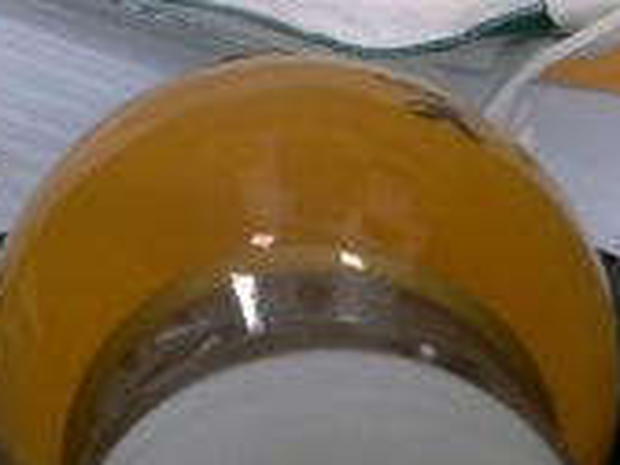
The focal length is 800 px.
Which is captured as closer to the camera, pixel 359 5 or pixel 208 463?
pixel 208 463

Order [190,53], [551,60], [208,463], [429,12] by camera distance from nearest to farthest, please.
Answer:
[208,463], [551,60], [429,12], [190,53]

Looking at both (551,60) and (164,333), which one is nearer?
(164,333)

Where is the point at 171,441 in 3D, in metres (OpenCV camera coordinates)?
(-0.011, 0.016, 0.060)

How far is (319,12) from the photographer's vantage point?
0.188 metres

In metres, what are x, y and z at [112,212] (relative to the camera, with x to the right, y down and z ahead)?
(-0.019, -0.002, 0.076)

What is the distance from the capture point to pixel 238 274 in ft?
0.240

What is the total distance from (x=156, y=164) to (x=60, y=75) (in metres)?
0.217

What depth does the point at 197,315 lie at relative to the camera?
71 millimetres

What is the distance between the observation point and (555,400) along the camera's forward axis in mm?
84

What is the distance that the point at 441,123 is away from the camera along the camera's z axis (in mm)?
84

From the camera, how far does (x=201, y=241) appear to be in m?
0.075

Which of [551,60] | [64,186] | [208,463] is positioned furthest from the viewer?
[551,60]

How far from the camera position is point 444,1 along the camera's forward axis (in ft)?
0.647

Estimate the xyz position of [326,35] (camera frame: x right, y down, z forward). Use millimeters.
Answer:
(3, -44, 180)

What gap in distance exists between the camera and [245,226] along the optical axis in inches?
2.94

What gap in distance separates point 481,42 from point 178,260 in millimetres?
143

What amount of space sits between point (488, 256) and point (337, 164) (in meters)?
0.017

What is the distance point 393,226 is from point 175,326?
0.073 feet

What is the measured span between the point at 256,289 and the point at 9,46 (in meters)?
0.235

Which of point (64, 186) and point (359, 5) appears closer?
point (64, 186)

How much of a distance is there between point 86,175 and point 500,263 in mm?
41

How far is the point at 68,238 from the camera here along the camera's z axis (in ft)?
0.250
